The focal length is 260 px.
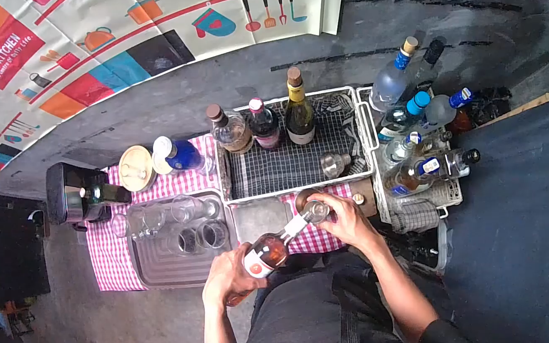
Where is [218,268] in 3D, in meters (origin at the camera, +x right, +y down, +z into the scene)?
(-0.115, 0.192, 0.480)

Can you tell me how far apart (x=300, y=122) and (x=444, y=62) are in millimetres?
480

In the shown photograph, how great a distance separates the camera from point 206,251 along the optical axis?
769mm

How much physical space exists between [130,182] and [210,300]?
572 millimetres

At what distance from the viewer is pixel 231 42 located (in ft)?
1.424

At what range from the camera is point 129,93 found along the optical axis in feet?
1.688

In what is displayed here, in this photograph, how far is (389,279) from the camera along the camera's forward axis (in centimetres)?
41.4

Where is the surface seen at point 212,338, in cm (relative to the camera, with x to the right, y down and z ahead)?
(-13.1, 31.6, 40.6)

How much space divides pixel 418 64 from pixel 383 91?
0.118m

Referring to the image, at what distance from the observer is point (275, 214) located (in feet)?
2.354

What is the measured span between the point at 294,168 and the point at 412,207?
1.138 ft

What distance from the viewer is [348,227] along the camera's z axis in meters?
0.465

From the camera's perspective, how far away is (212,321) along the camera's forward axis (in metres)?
0.418

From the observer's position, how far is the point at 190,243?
30.40 inches

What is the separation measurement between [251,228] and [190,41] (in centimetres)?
50.8

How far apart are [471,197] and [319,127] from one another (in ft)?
1.748

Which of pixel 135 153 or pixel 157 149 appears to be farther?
pixel 135 153

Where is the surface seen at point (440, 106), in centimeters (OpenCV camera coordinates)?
(36.9, -14.9, 48.0)

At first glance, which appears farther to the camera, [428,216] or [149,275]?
[149,275]

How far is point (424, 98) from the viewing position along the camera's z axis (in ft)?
1.420

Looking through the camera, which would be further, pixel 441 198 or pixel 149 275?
pixel 149 275
